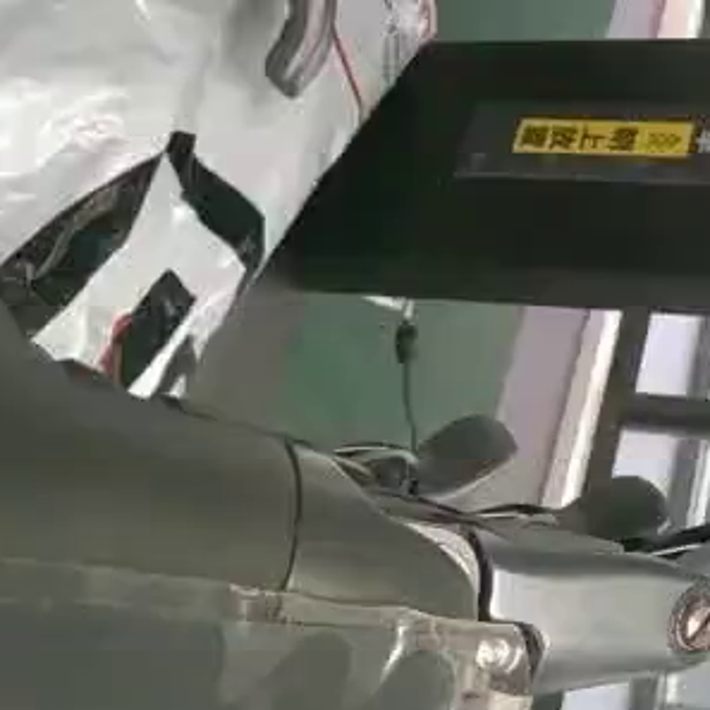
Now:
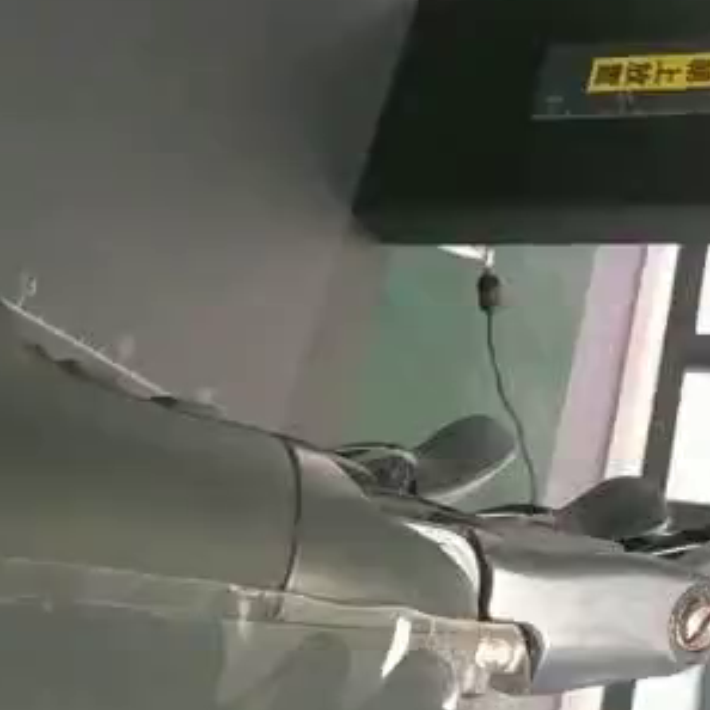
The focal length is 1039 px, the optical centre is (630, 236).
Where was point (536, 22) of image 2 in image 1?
[470, 80]
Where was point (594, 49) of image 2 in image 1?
[521, 109]
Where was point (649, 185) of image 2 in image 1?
[565, 246]
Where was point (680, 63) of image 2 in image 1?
[605, 129]
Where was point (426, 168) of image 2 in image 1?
[348, 218]
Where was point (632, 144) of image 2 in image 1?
[553, 207]
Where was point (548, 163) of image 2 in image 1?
[469, 221]
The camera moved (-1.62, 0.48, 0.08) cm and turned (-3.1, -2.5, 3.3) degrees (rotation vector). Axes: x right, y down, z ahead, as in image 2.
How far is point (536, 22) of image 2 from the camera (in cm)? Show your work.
Match in image 1: (470, 80)
Lens distortion: small
Without the rotation = (470, 80) rotated by (3.1, 2.5, -3.3) degrees = (504, 31)
Shift in x = 504 - 536 = -32 px
Pixels from centre = 504 - 630 = -126 px
Depth = (focal length * move right - pixels from centre * move ahead) / shift = (1039 * (-1.62) - (-126) * 0.08) / (-32) = (-1683.18 - (-10.08)) / (-32) = -1673.1 / (-32) = 52.3 cm
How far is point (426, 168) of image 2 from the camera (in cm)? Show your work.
Match in image 1: (348, 218)
Lens distortion: small
Without the rotation = (348, 218) rotated by (3.1, 2.5, -3.3) degrees = (393, 177)
Shift in x = 393 - 426 = -33 px
Pixels from centre = 393 - 630 = -237 px
Depth = (focal length * move right - pixels from centre * move ahead) / shift = (1039 * (-1.62) - (-237) * 0.08) / (-33) = (-1683.18 - (-18.96)) / (-33) = -1664.22 / (-33) = 50.4 cm
